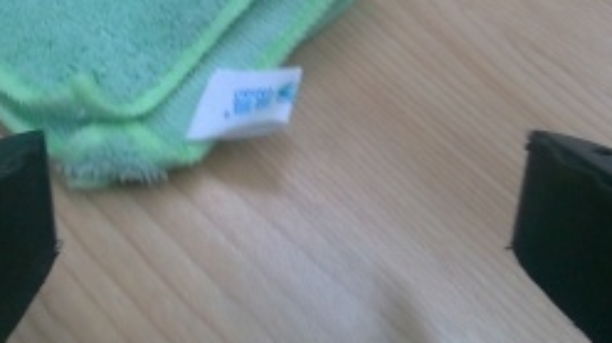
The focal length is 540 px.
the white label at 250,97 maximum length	2.6 cm
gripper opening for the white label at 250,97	1.8 cm
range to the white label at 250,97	14.7 cm
